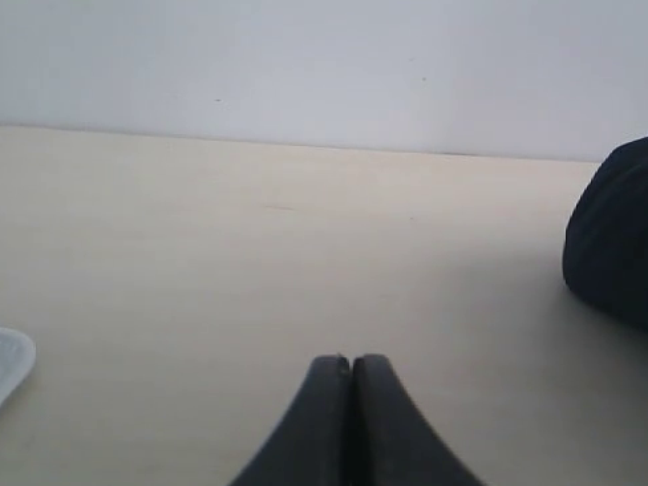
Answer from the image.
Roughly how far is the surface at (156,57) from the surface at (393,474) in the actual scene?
about 65.9cm
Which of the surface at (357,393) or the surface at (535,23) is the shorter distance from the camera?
the surface at (357,393)
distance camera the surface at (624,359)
about 43.4cm
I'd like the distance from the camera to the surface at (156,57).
about 67.5cm
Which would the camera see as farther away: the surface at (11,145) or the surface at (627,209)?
the surface at (11,145)
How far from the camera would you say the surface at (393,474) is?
about 7.9cm
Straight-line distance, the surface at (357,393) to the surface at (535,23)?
about 62.6cm
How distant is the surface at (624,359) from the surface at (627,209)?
about 10.0cm
